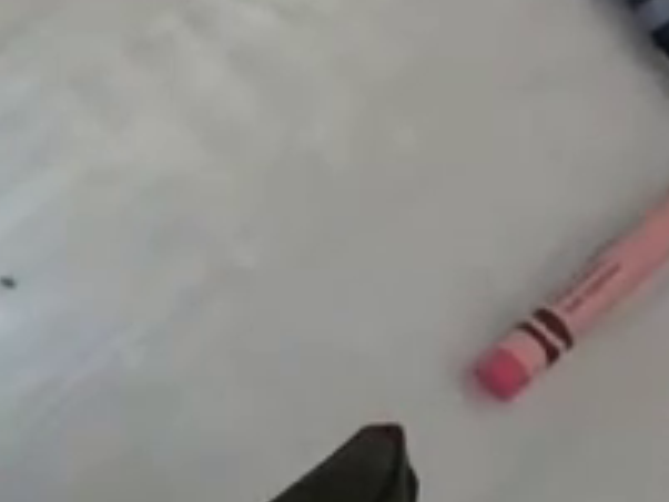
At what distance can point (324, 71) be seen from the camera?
0.184m

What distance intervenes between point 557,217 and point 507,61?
1.21 inches

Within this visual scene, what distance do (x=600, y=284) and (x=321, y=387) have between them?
0.054 m

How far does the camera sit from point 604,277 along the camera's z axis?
0.610ft

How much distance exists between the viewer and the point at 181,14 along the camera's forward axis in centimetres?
17.7

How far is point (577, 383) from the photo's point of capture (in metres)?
0.184

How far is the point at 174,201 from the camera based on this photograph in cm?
16.8

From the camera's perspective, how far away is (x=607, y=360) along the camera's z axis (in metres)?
0.188

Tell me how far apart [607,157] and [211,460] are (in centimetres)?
9.5

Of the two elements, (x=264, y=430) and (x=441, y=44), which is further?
(x=441, y=44)

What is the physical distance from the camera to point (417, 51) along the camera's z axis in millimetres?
192

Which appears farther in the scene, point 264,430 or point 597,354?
point 597,354

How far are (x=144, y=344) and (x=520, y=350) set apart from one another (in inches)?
2.37

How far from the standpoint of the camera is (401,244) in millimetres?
180

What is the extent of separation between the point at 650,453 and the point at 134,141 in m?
0.102

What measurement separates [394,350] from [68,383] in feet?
0.166

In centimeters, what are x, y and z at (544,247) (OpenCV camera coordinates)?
(3.8, -0.1, 18.9)

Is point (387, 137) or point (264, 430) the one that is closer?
point (264, 430)

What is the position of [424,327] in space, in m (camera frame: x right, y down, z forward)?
(0.015, 0.013, 0.177)

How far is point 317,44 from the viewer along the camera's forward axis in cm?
18.5

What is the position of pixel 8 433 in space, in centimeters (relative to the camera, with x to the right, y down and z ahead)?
(-4.3, 2.5, 14.9)
